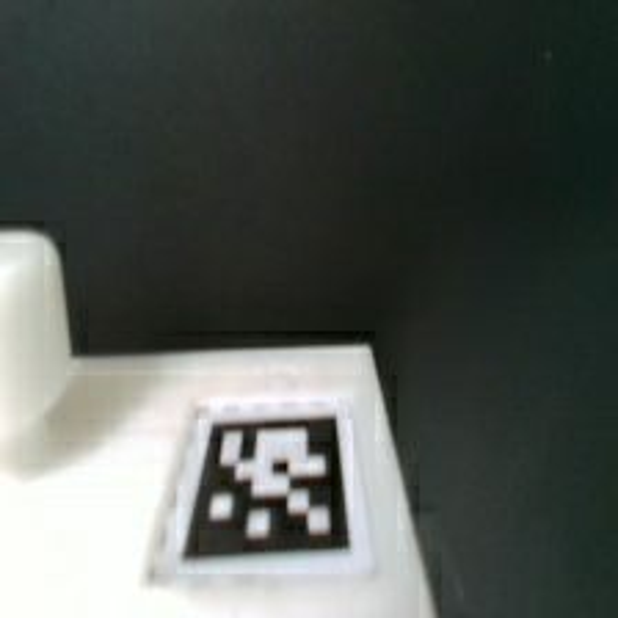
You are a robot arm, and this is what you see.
Judging by eye, the spot at pixel (489,75) is 9.3 cm from the camera.
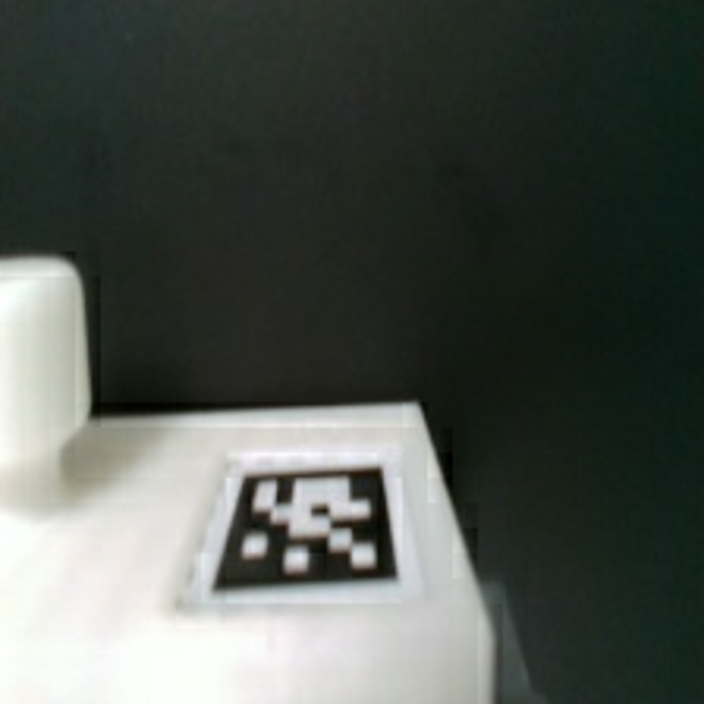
Judging by eye, the spot at pixel (476,177) is 8.8 cm from the camera.
